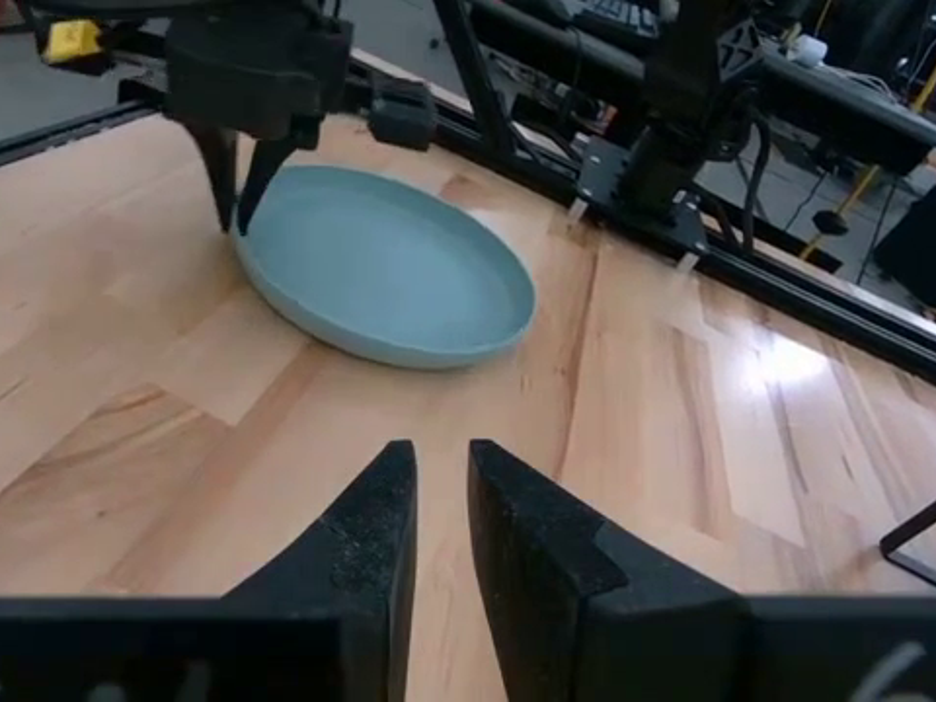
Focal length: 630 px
**To place the pale teal plate at (381, 270) at the yellow tag, which direction across the image would it travel, left or right?**
left

**Ignoring left and right, is the pale teal plate at (381, 270) up or down from the yellow tag in the picture?**
down

